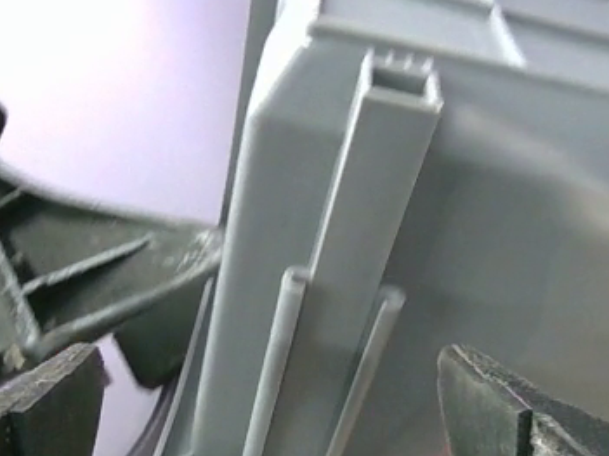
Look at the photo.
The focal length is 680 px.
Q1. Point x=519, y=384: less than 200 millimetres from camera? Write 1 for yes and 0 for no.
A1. 1

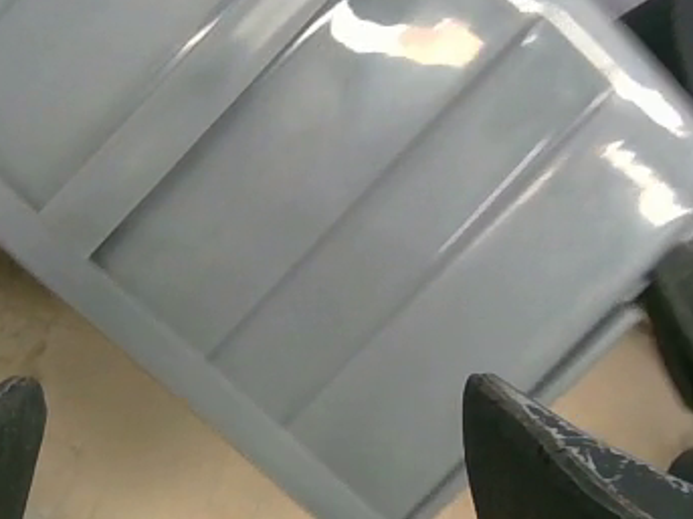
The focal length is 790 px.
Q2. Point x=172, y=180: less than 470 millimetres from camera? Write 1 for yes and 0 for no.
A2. 1

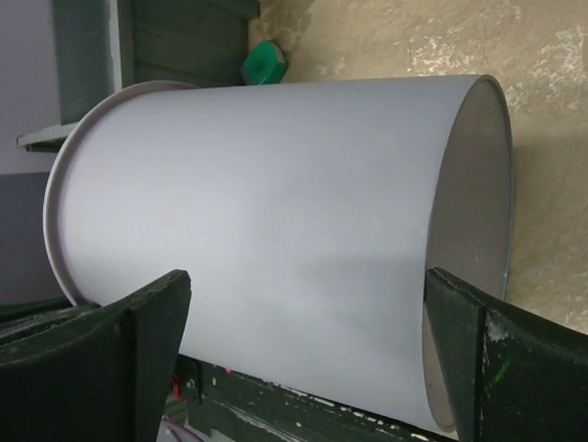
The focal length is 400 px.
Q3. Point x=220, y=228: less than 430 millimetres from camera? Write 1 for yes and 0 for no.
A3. 1

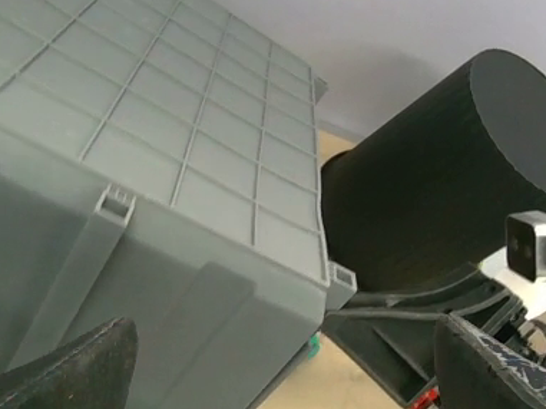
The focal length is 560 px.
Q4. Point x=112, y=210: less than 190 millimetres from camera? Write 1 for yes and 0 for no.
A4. 0

